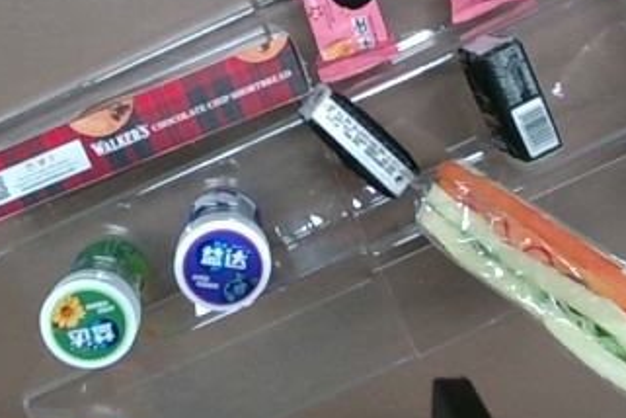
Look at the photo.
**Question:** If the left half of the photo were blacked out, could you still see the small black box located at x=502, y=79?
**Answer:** yes

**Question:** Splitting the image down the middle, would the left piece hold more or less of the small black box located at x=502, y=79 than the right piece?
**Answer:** less

